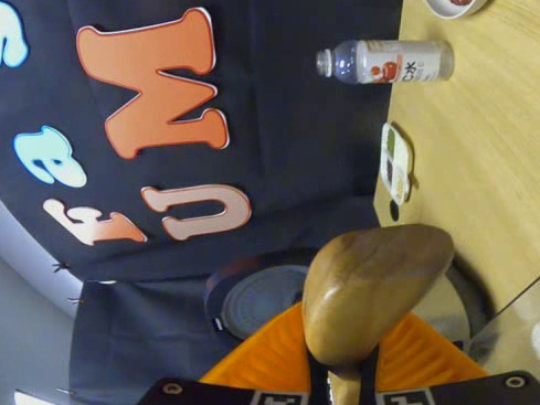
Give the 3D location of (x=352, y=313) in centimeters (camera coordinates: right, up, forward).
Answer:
(2.0, -3.5, 8.9)

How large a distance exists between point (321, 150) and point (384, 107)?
20.4cm

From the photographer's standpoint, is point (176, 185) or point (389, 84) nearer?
point (389, 84)

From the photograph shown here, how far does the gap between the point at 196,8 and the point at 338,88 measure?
36.4 cm

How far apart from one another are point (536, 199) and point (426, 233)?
32.0 cm

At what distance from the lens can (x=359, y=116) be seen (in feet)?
2.593

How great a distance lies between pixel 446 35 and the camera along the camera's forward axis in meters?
0.419

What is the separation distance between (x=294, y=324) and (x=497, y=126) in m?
0.384

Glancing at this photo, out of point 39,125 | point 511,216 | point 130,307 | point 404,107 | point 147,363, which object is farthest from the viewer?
point 130,307

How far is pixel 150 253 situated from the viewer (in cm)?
129.3

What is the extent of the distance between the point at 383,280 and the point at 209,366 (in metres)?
1.222

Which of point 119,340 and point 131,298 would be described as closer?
point 119,340

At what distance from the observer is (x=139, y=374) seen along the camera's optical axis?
112.9 centimetres

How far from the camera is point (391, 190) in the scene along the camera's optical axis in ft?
2.639

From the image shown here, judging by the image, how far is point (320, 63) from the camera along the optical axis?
43.5 centimetres

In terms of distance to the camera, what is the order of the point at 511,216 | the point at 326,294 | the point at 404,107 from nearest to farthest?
1. the point at 326,294
2. the point at 511,216
3. the point at 404,107

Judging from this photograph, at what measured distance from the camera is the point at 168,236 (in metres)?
1.202

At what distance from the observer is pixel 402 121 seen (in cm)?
69.6

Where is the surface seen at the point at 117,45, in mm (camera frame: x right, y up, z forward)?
(-333, 341, 619)

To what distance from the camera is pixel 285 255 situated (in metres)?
0.534

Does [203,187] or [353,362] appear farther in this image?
[203,187]

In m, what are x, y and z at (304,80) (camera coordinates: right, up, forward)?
(0.068, 0.292, 0.705)

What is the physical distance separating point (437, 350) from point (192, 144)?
0.822 metres
